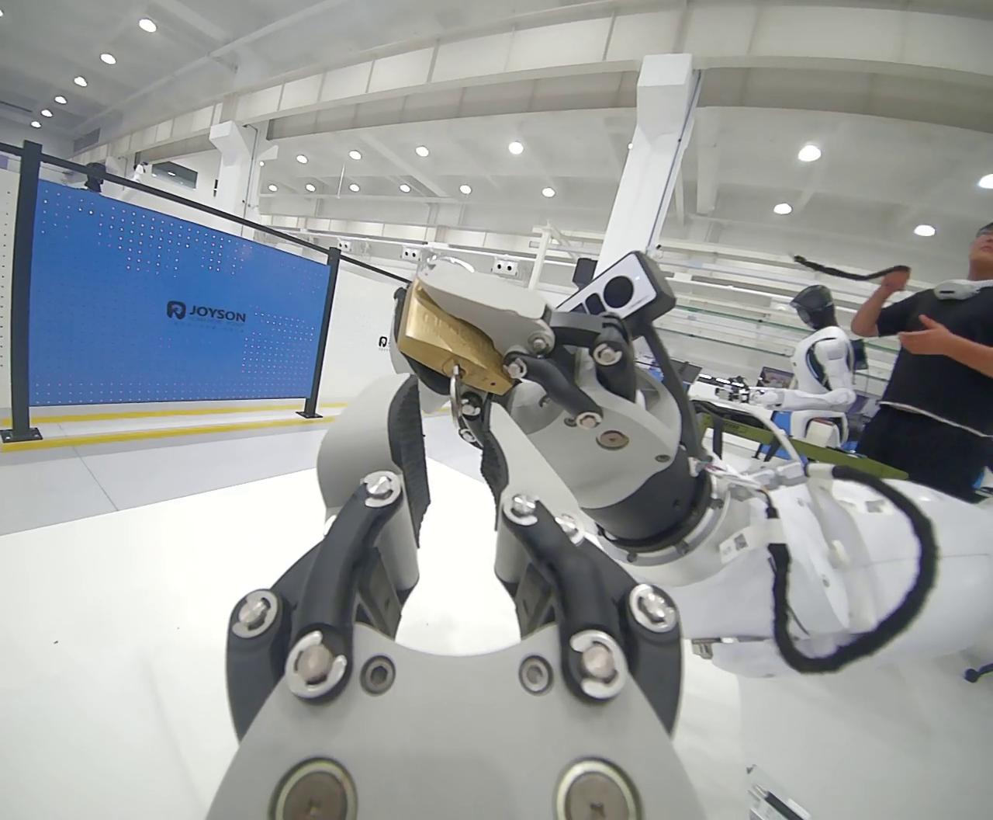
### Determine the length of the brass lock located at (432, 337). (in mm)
47

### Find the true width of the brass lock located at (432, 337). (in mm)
22

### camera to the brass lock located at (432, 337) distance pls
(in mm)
125

